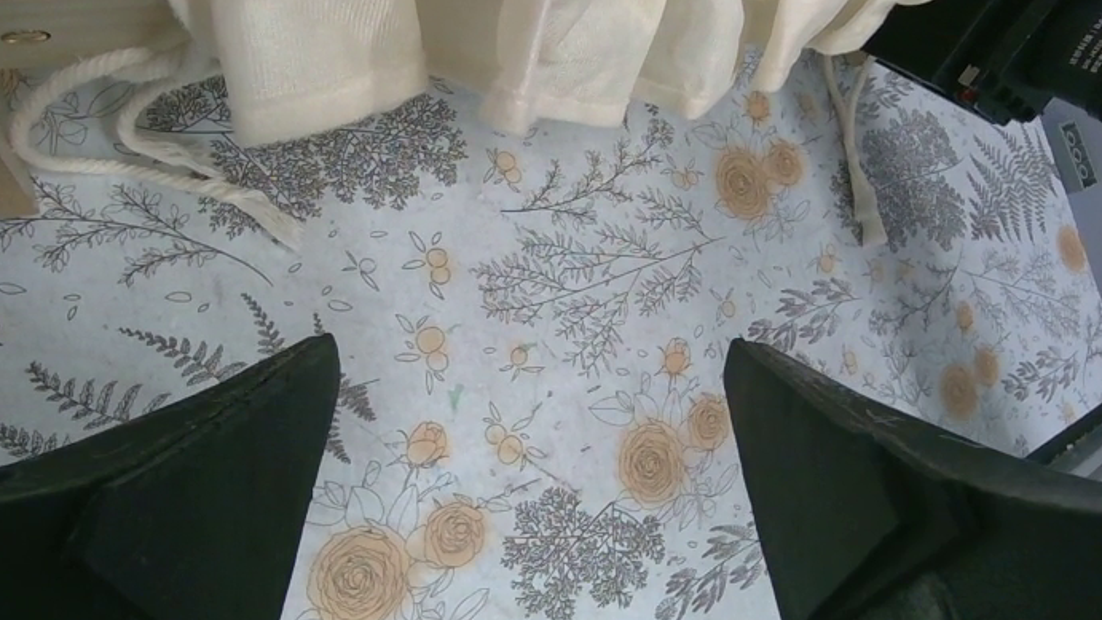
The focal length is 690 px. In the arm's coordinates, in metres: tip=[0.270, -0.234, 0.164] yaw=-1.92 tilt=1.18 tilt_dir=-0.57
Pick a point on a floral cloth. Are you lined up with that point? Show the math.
Floral cloth: at (536, 271)
Going straight down, the gripper lands at: (361, 399)
Error right in the image ≈ 0.079 m
Error up in the image ≈ 0.064 m
Image right, in the arm's axes = (cos(yaw), sin(yaw)) = (cos(-1.92), sin(-1.92)) = (-0.342, -0.940)
Image up, in the arm's axes = (-sin(yaw), cos(yaw)) = (0.940, -0.342)
Move = error right × image right + error up × image up = 0.079 × (-0.342, -0.940) + 0.064 × (0.940, -0.342) = (0.033, -0.096) m
Goal = tip + move = (0.270, -0.234) + (0.033, -0.096) = (0.303, -0.330) m
Length of the move = √(0.033² + (-0.096)²) = 0.102 m
Lined up (within 0.02 m)? 0.102 ≥ 0.02, so no
